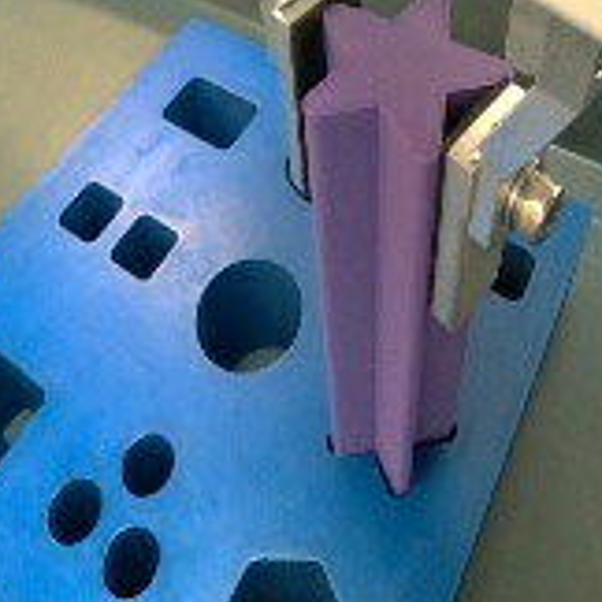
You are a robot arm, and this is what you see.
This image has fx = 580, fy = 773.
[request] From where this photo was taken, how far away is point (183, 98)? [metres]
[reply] approx. 0.315 m
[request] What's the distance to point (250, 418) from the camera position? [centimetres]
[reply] approx. 21.8 cm
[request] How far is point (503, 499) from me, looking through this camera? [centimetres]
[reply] approx. 24.3 cm
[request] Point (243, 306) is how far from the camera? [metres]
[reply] approx. 0.267 m
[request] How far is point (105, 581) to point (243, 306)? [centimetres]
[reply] approx. 10.6 cm
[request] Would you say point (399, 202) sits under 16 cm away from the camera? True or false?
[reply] true
